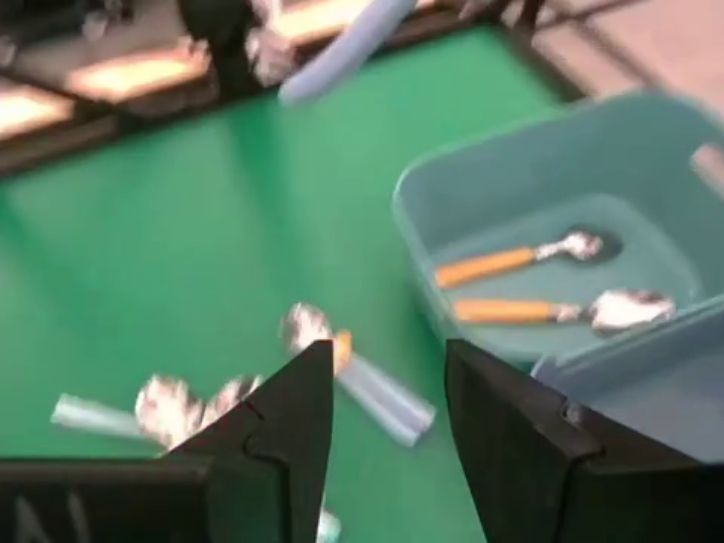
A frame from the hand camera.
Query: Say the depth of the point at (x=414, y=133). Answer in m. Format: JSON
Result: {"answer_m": 0.585}
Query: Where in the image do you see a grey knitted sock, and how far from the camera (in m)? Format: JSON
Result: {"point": null, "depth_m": null}
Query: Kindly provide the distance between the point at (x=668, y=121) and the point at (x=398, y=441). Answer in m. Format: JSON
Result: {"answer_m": 0.354}
